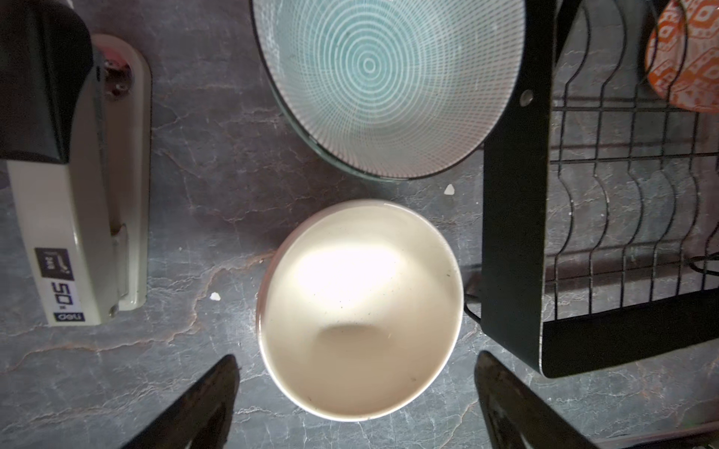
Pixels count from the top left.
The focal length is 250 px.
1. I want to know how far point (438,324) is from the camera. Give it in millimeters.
152 millimeters
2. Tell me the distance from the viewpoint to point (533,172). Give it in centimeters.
14.3 centimeters
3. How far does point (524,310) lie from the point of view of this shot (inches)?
6.0 inches
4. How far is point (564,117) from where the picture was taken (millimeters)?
219 millimeters
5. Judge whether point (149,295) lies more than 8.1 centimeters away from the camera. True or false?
true
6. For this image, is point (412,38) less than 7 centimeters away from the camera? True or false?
false
